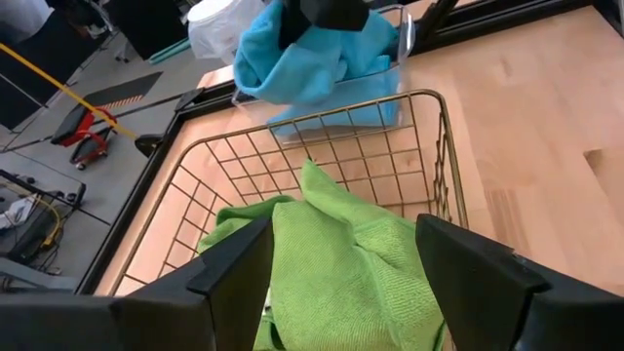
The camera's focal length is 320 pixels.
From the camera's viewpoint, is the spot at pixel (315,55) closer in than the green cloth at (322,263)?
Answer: no
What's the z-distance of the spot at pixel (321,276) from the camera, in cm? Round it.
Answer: ~28 cm
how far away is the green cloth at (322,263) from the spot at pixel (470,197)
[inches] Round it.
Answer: ~7 in
